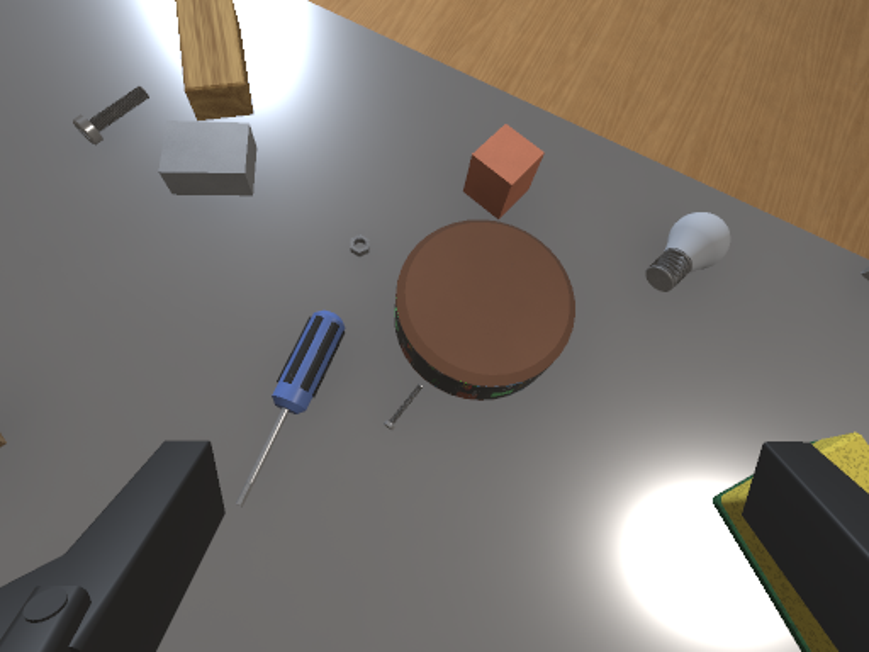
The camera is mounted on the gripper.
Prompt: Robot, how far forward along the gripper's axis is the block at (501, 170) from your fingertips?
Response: 20.2 centimeters

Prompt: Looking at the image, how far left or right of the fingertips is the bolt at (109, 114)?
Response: 18.8 centimeters left

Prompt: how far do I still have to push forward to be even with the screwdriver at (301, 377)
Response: 13.0 centimeters

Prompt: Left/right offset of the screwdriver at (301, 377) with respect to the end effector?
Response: 7.1 centimeters left

